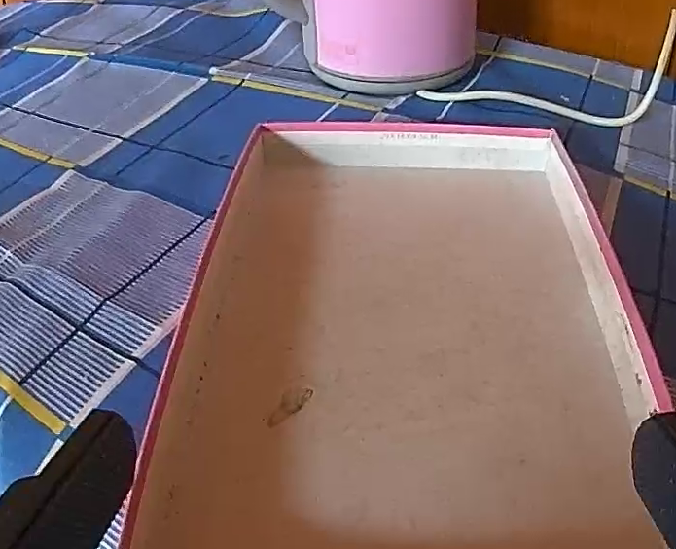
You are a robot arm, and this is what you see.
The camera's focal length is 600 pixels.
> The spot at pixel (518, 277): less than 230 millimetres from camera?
No
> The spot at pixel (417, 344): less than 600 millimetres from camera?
Yes
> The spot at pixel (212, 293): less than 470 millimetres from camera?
Yes
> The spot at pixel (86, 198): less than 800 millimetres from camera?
Yes
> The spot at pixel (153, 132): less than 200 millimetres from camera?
No
